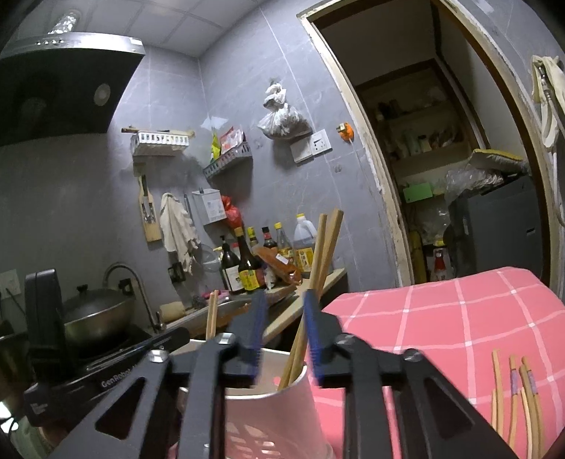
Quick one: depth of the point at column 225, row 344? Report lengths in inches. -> 2.9in.
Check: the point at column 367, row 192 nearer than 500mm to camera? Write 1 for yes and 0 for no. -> 0
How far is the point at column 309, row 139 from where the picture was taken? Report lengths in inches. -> 33.8in.
